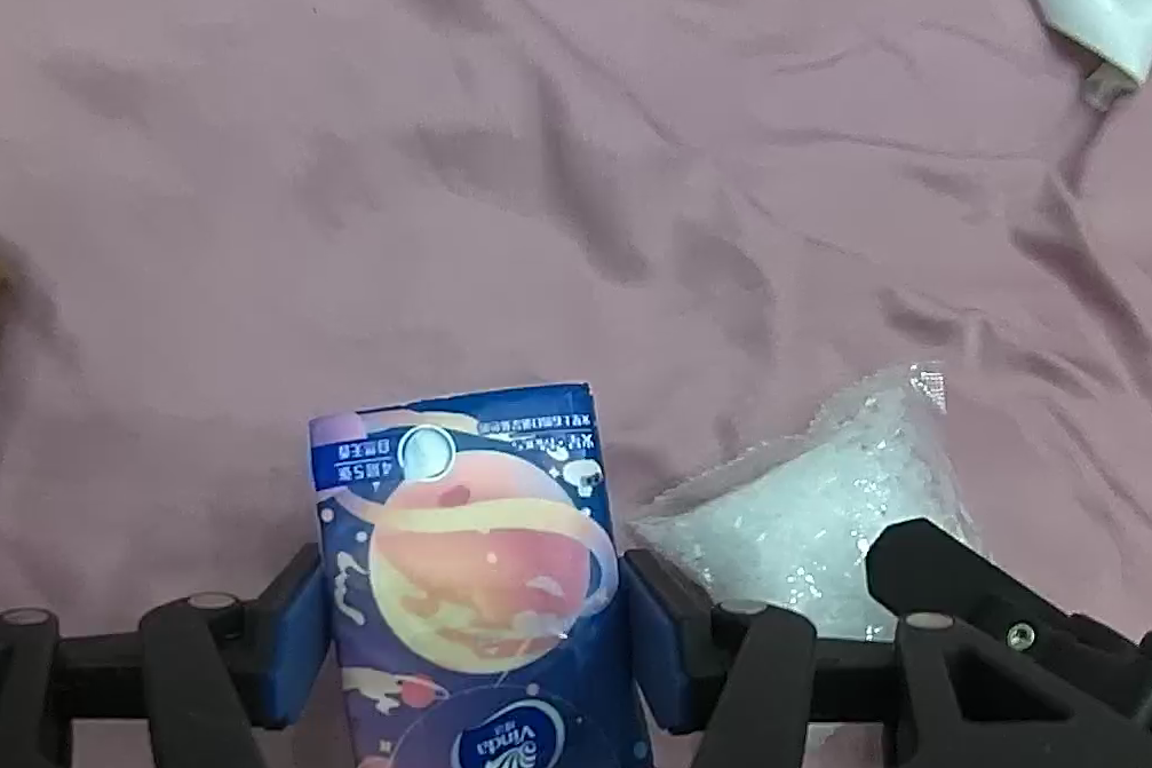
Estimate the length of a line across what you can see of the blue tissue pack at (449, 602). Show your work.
Physical size ≈ 4.6 cm
Opposite edges: (332, 621), (617, 577)
Size in pixels = √((617 - 332)² + (621 - 577)²) = 288 px
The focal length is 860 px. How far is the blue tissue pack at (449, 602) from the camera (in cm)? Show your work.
Distance from the camera = focal length · physical size / size in pixels = 860 · 4.6 / 288 = 13.7 cm
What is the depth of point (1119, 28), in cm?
25.8
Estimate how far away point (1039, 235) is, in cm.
23.7
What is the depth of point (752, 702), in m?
0.078
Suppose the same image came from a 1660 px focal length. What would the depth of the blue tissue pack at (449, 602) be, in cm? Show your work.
Distance from the camera = focal length · physical size / size in pixels = 1660 · 4.6 / 288 = 26.5 cm
